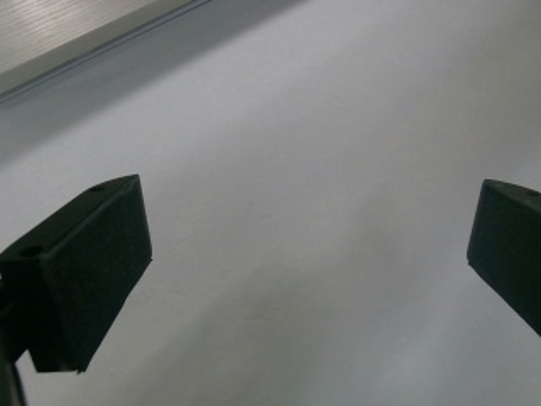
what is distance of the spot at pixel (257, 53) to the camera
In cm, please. 21.2 centimeters
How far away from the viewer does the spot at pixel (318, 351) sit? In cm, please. 12.7 centimeters
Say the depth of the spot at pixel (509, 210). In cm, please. 8.1 centimeters
